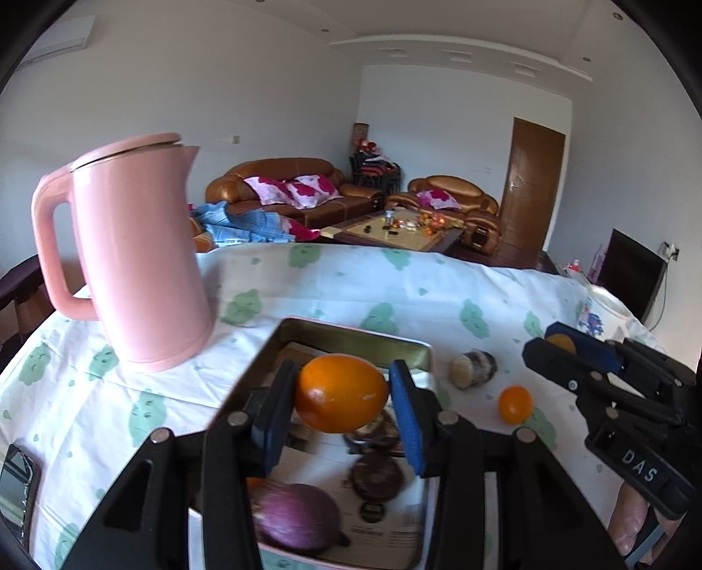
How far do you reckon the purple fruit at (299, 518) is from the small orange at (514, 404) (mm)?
210 millimeters
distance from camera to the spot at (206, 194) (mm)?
2221 millimeters
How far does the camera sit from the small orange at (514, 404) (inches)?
7.9 inches
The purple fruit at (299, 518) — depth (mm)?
102 millimeters
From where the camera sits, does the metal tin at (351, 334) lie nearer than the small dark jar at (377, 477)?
no
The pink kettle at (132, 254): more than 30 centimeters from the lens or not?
no
